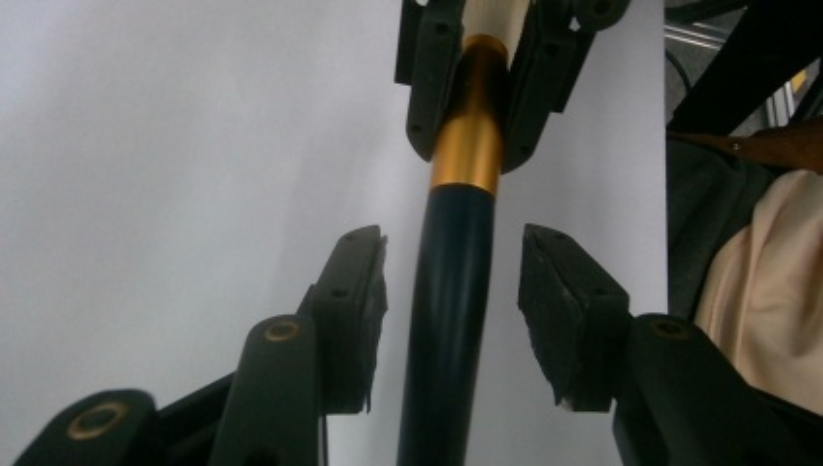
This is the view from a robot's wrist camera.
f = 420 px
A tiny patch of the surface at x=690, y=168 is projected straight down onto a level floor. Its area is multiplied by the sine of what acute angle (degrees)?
59 deg.
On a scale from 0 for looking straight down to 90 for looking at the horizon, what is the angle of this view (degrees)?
20 deg.
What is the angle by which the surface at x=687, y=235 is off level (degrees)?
50 deg.
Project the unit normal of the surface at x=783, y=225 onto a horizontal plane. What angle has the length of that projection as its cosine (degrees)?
23 deg.
